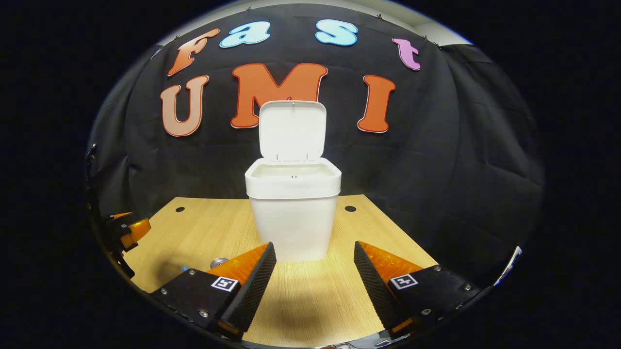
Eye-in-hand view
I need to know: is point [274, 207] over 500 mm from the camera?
No
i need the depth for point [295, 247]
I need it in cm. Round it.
About 33 cm
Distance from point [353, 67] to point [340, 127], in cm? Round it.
About 30 cm
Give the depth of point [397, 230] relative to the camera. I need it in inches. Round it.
About 19 in
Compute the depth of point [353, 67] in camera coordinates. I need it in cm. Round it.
About 44 cm
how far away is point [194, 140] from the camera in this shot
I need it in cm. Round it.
About 51 cm
